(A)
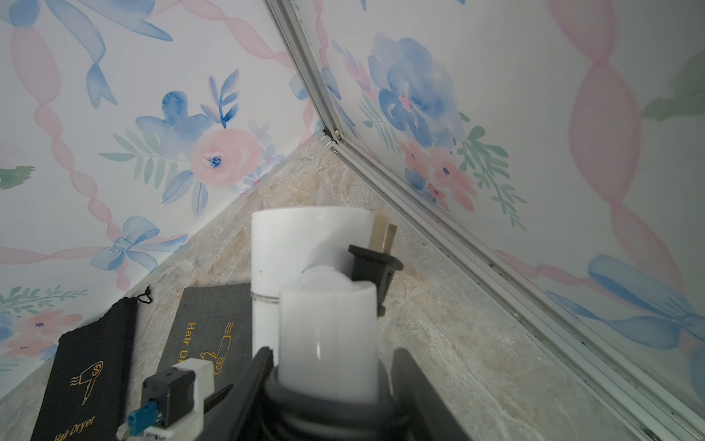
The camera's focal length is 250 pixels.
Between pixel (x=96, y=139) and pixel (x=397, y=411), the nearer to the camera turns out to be pixel (x=397, y=411).
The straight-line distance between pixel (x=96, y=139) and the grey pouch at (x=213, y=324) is 0.342 m.
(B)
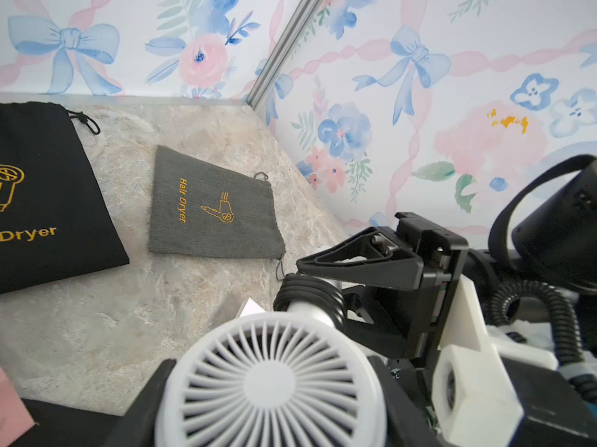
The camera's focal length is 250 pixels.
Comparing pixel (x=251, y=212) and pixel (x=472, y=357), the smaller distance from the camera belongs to pixel (x=472, y=357).
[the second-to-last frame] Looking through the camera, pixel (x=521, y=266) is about 0.298 m away.
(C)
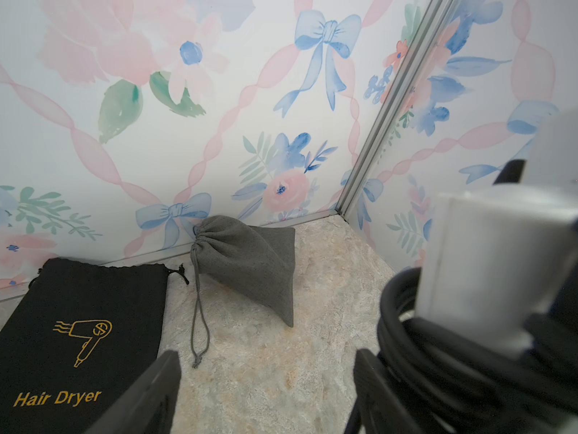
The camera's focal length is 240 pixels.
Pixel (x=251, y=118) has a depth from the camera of 0.438 m.
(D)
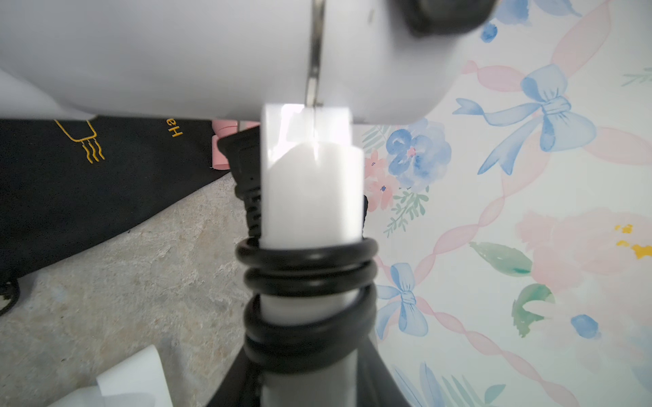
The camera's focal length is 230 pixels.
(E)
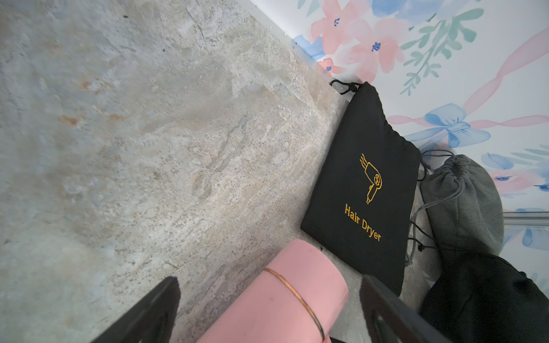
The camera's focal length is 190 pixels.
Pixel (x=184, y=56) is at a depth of 0.184 m.
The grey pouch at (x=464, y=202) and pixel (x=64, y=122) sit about 0.521 m from each other.
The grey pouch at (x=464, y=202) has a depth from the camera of 0.329 m.
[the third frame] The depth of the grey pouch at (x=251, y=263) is 0.409 m.
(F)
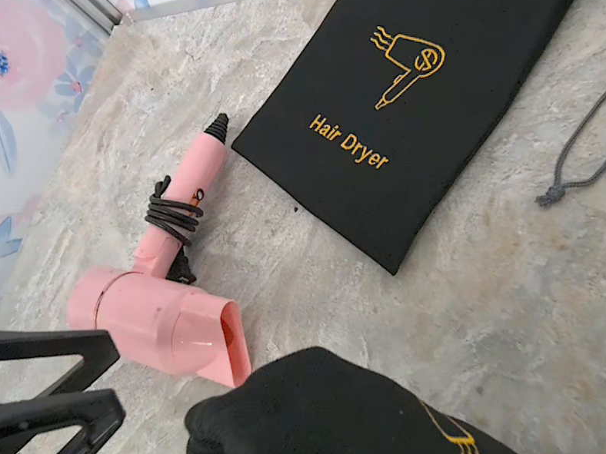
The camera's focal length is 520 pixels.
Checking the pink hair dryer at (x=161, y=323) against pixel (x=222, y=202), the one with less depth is the pink hair dryer at (x=161, y=323).
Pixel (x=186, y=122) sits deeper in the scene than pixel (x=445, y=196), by 0.212 m.
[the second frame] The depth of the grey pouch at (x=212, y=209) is 0.456 m.
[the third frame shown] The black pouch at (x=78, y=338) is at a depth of 0.319 m.
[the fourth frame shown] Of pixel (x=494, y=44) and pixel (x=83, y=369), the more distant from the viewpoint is pixel (x=494, y=44).
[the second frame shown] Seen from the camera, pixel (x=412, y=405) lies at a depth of 0.066 m.
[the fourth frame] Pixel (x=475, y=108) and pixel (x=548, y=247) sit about 0.255 m from each other.
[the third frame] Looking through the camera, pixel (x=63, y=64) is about 0.261 m away.
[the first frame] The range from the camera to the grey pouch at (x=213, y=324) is 0.461 m.
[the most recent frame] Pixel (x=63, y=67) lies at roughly 0.781 m from the camera.
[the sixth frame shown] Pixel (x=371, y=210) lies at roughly 0.394 m from the camera.
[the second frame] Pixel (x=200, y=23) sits 0.485 m from the camera.
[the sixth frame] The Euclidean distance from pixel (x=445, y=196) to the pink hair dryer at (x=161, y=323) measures 0.227 m.
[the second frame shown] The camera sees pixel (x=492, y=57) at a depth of 0.541 m.
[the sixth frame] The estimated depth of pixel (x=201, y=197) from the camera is 0.484 m.
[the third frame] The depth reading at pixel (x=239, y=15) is 0.334 m.
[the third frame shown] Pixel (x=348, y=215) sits 0.795 m from the camera.
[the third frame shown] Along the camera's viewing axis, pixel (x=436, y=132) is 0.563 m out.
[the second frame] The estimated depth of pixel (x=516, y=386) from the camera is 0.117 m.
